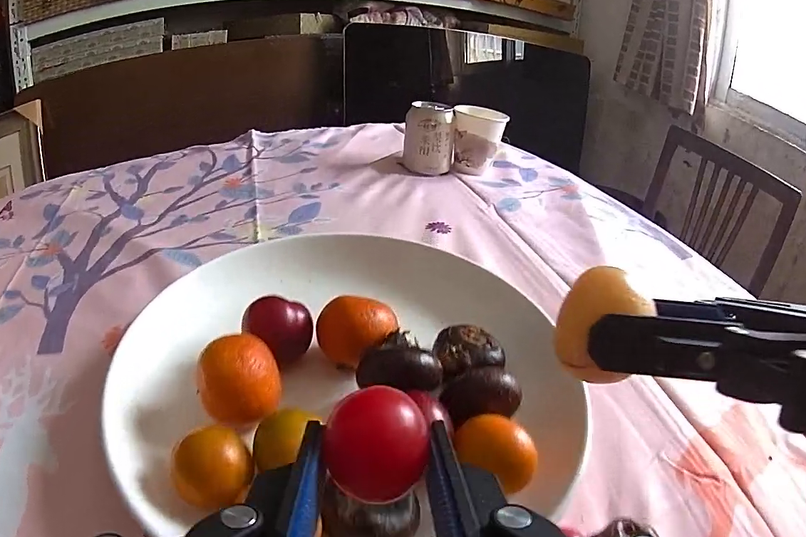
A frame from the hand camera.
Choose which is longer in real life, the paper cup or the red tomato near <377, 441>.
=> the paper cup
Taking the white plate near <151, 406> as the fixed target, in which direction, right or left, must the dark brown fruit near <487, 390> travel within the frame?
=> left
Compared with the white plate near <151, 406>, is the yellow fruit near <602, 290> further right or left in the photo?
=> right
Judging by depth from the camera, is the white plate near <151, 406> closer or farther than the paper cup?
=> closer
To get to the white plate near <151, 406>, must the can move right or left in the picture?
=> left
In the photo, is the paper cup right or left of the white plate near <151, 406>?
=> right
To get to the red tomato near <377, 441>, must the white plate near <151, 406> move right or left in the picture?
=> right
Relative to the dark brown fruit near <487, 390>, is the paper cup closer to or farther from the camera?
=> farther
